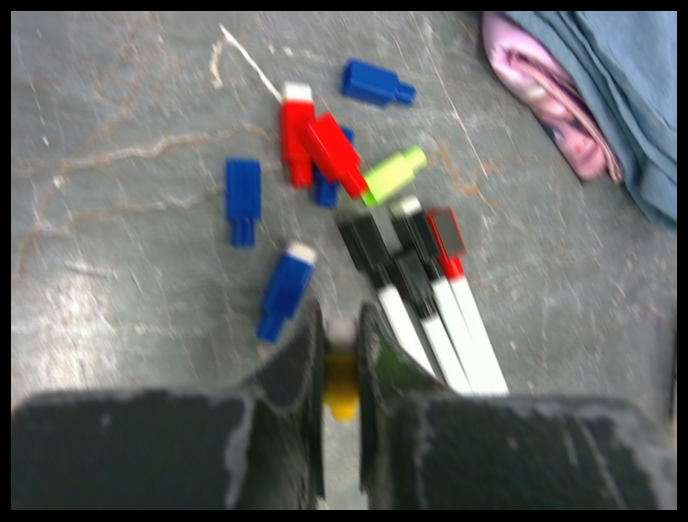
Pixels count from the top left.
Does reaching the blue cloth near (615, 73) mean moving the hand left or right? Right
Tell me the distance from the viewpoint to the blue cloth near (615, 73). About 20.1 centimeters
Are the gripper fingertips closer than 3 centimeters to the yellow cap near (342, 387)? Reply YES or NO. NO
